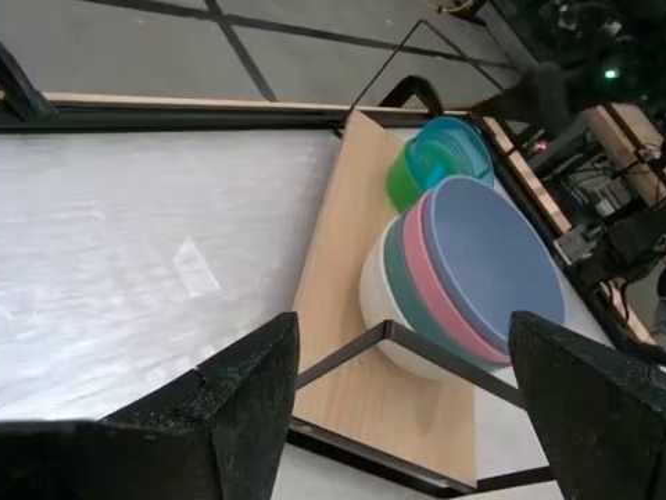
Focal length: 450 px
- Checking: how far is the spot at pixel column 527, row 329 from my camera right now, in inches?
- roughly 3.6 inches
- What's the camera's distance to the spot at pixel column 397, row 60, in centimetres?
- roughly 285.5 centimetres
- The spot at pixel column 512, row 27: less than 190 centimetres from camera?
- no
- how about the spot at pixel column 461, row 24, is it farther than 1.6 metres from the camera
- yes
